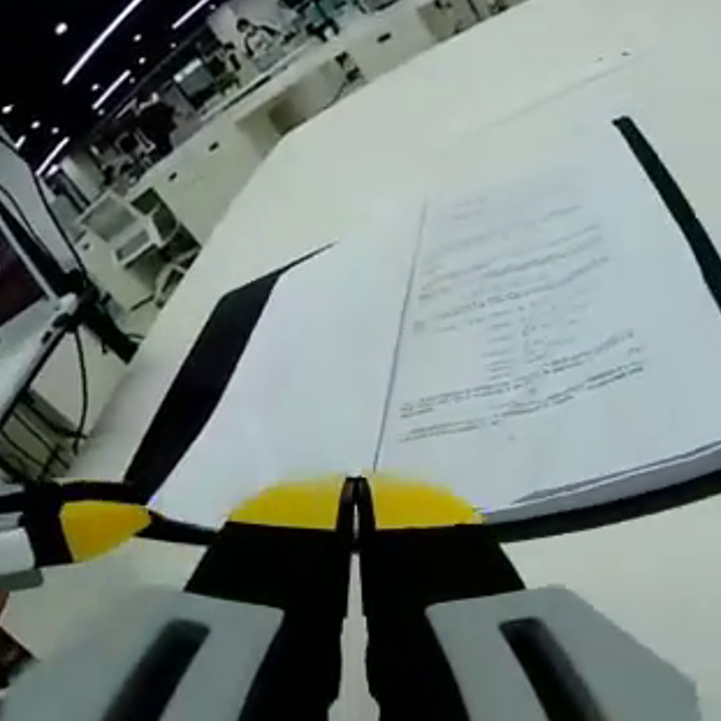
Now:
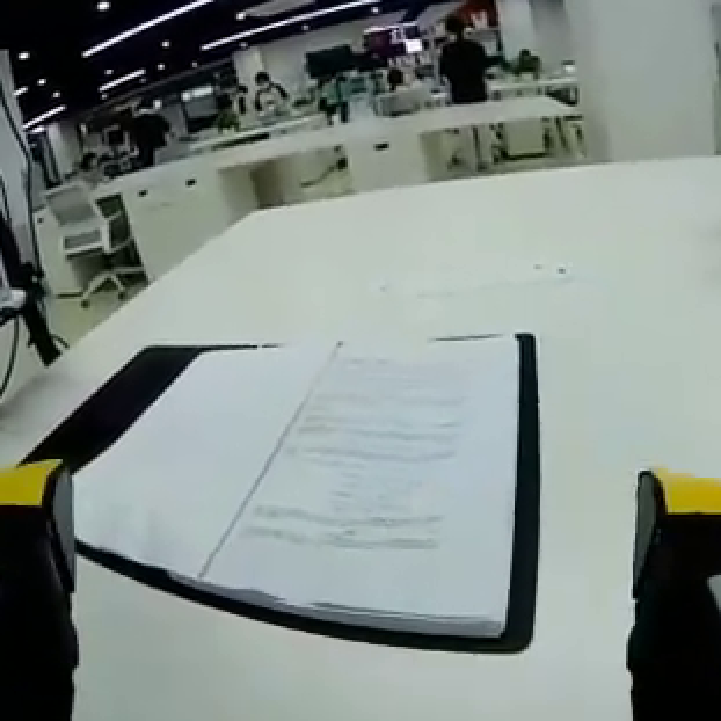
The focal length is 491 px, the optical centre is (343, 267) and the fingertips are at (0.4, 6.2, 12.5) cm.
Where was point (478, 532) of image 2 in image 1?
[683, 331]
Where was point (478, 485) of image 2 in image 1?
[654, 279]
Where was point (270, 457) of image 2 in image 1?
[396, 344]
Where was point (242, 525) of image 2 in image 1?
[391, 435]
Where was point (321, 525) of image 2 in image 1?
[488, 397]
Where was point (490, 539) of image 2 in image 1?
[701, 332]
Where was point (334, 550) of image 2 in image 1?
[518, 420]
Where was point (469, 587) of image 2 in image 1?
[709, 399]
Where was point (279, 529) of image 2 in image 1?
[439, 423]
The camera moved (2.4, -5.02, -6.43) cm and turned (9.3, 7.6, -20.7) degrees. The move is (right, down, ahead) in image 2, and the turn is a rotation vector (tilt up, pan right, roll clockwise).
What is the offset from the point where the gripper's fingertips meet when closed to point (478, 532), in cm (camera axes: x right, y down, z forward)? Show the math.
Match in image 1: (683, 331)
Lens distortion: too large to triangulate
Depth by eye: about 25.1 cm
Right of the camera: about 7.9 cm
Down from the camera: about 15.6 cm
Offset = (right, down, depth) - fingertips = (7.9, 15.6, 25.1) - (0.4, 6.2, 12.5) = (7.5, 9.4, 12.6) cm
Would the fingertips close on that exact spot? no
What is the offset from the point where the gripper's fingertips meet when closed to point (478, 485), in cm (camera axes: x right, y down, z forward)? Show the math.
Match in image 1: (654, 279)
Lens distortion: too large to triangulate
Depth by eye: about 28.6 cm
Right of the camera: about 8.7 cm
Down from the camera: about 14.1 cm
Offset = (right, down, depth) - fingertips = (8.7, 14.1, 28.6) - (0.4, 6.2, 12.5) = (8.3, 7.9, 16.1) cm
Would the fingertips close on that exact spot? no
